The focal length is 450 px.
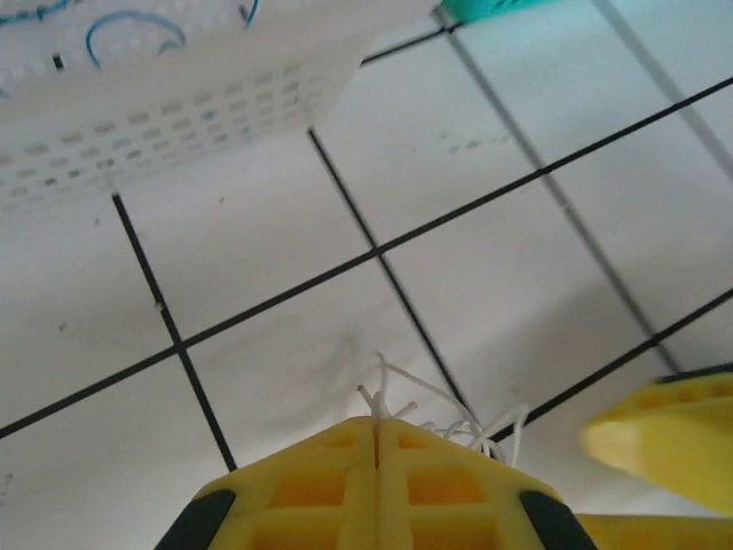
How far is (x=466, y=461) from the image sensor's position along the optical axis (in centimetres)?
7.3

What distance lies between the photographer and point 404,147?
23.5 centimetres

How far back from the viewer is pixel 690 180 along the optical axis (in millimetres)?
244

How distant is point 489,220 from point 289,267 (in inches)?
4.02

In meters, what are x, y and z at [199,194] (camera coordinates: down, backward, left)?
(-0.040, -0.219, 0.080)

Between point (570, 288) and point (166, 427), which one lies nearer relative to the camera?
point (166, 427)

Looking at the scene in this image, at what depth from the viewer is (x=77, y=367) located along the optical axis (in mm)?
193

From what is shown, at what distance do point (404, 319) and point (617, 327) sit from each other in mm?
105

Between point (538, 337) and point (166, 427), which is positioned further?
point (538, 337)

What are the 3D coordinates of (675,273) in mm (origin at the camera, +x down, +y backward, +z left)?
(-2, -228, -158)

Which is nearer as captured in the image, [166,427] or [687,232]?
[166,427]

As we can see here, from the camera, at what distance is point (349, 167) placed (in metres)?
0.229

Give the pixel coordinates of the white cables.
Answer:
(455, 427)

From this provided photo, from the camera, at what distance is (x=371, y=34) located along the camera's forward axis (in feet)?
0.434

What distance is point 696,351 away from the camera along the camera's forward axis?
218 millimetres

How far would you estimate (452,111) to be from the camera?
9.56 inches

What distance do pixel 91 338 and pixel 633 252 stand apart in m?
0.262

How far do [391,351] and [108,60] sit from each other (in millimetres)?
205
